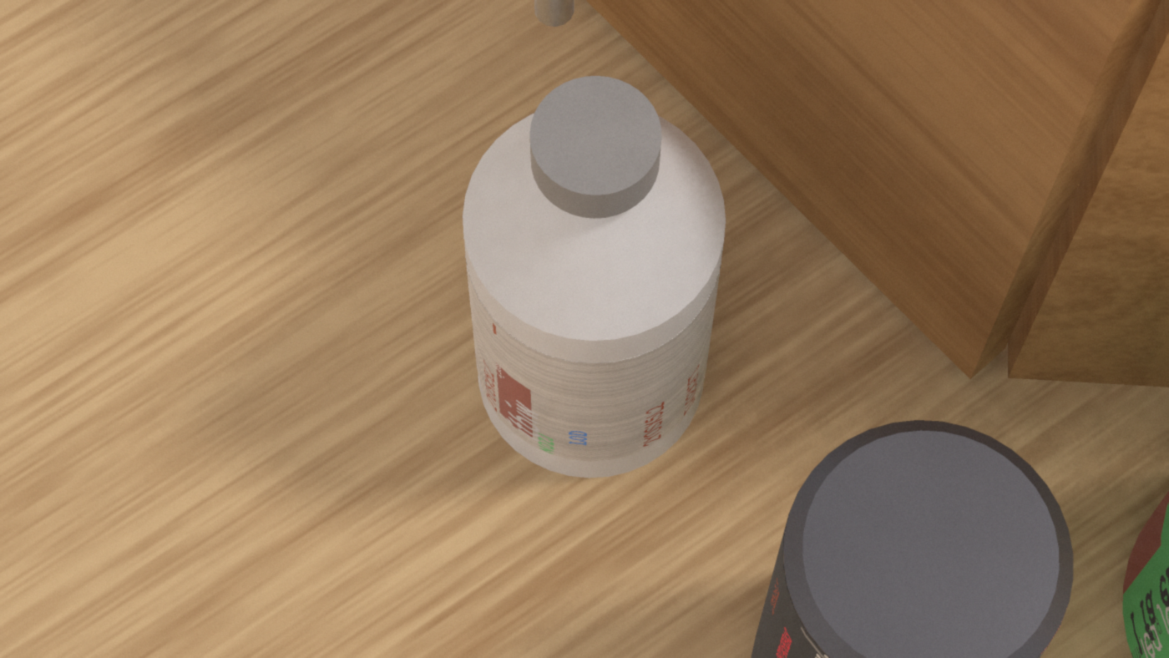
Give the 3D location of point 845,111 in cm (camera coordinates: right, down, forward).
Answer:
(6.8, -5.7, 65.4)

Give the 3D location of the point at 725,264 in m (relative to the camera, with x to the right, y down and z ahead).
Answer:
(0.041, -0.019, 0.725)

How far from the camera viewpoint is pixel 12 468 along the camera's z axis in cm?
70.2

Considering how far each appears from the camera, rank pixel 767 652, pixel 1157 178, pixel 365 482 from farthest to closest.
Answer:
pixel 365 482 > pixel 767 652 > pixel 1157 178

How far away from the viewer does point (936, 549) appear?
1.861 ft

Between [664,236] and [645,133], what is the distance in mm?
32

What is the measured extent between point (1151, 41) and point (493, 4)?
0.27 m

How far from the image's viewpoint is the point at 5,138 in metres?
0.74

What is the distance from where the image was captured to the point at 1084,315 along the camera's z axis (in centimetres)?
66.6

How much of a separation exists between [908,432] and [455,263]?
0.19 metres

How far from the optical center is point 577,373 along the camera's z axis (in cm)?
62.4

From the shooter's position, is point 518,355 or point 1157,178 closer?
point 1157,178

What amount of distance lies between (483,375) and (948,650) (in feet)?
0.56

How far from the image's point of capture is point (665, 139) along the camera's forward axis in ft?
1.98

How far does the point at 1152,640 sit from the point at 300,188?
27.3 centimetres

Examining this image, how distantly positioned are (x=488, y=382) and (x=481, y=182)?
3.27 inches

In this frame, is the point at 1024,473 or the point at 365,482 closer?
the point at 1024,473

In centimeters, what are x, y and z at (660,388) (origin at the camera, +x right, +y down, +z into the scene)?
(2.0, 1.5, 64.8)

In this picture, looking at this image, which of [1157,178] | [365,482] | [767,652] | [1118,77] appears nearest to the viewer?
[1118,77]

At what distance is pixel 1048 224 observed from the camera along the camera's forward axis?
0.62 meters

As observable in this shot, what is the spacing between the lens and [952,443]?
0.58m

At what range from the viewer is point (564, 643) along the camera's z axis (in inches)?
26.93
